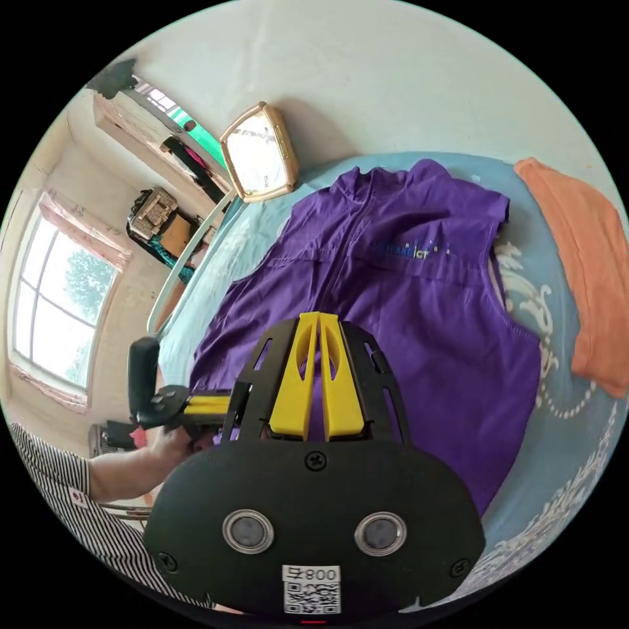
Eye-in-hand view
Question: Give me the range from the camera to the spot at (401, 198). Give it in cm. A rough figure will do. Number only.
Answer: 29

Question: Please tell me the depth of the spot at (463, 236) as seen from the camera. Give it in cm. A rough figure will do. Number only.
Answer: 22

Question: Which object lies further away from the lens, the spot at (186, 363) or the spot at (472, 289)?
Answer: spot at (186, 363)

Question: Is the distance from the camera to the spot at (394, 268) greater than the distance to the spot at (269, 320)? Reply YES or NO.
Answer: NO

